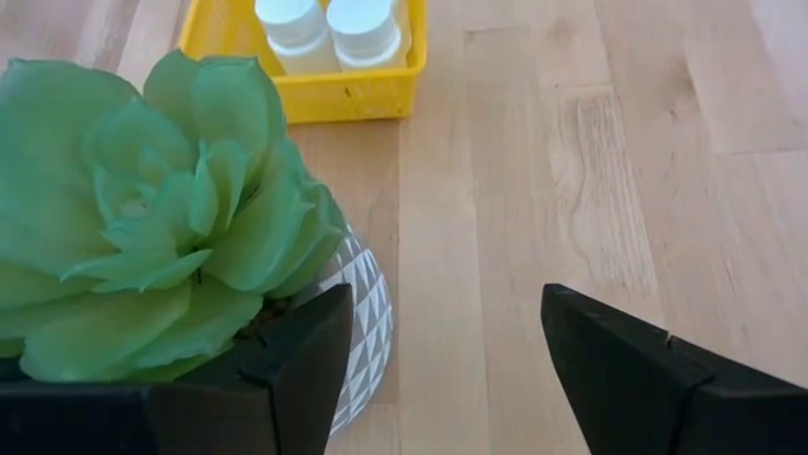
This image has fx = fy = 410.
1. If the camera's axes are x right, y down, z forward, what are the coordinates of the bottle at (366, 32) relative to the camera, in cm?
[-2.1, -10.4, 21.5]
